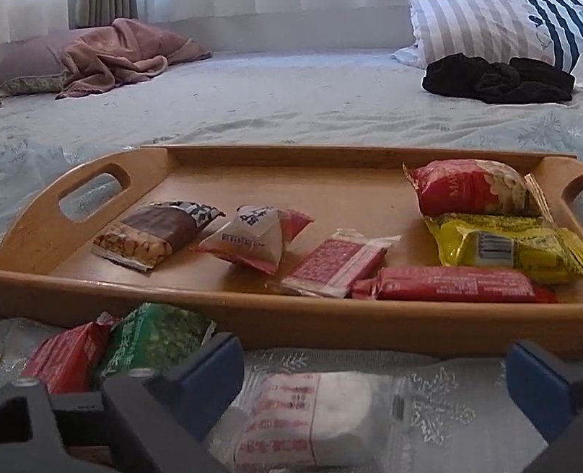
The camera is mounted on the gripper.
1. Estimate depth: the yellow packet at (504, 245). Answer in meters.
0.239
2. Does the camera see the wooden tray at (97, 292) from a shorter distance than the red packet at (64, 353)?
no
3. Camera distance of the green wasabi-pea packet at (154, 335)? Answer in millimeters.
193
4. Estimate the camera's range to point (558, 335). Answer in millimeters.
188
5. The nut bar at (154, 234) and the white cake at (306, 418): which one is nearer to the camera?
white cake
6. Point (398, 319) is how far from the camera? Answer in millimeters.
200
